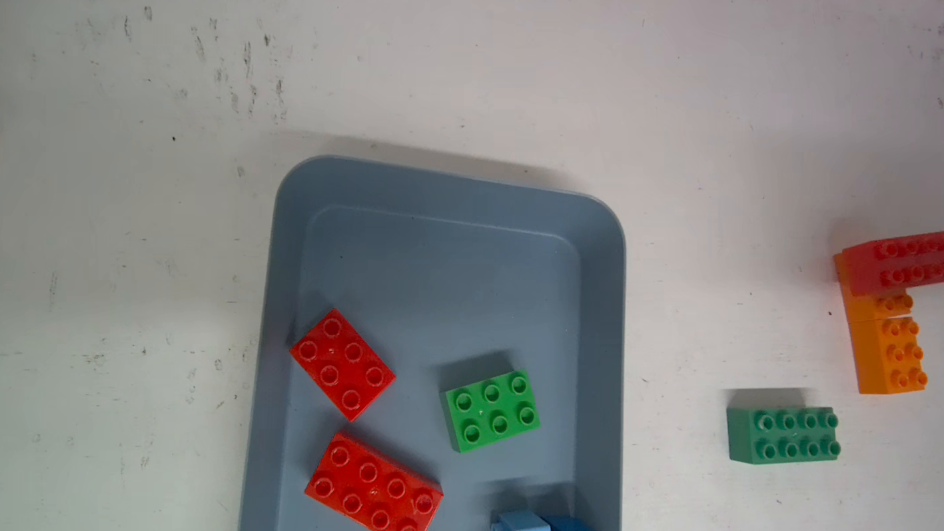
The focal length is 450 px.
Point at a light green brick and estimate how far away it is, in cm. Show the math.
Position in the image: (491, 409)
Opposite edges: (449, 423), (534, 399)
Size in pixels = √((534 − 449)² + (423 − 399)²) = 88 px
Physical size ≈ 4.9 cm
Distance from the camera = focal length × physical size ÷ size in pixels = 450 × 4.9 ÷ 88 = 25.1 cm
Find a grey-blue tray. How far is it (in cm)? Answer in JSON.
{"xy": [442, 271], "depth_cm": 26.8}
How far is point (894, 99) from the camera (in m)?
0.35
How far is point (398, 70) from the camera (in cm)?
27.9
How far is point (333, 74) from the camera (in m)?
0.27
